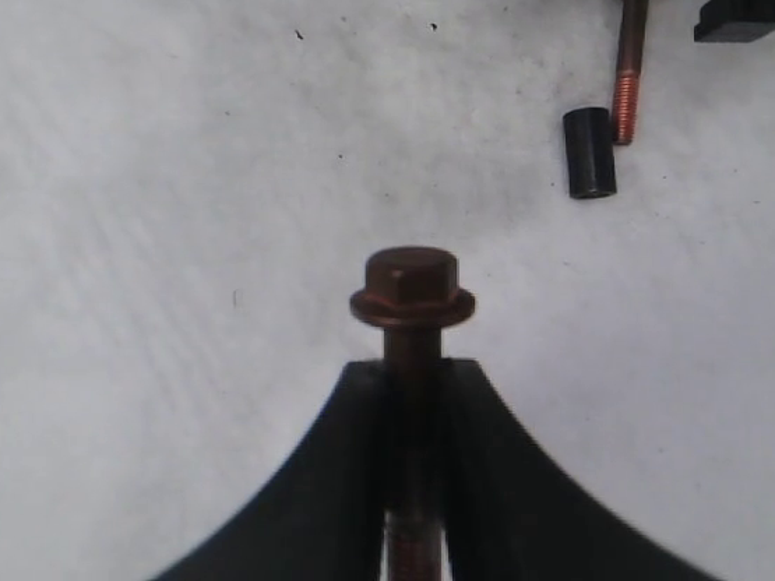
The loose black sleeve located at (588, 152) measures 17 mm across.
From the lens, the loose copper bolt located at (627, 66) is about 279 mm away.
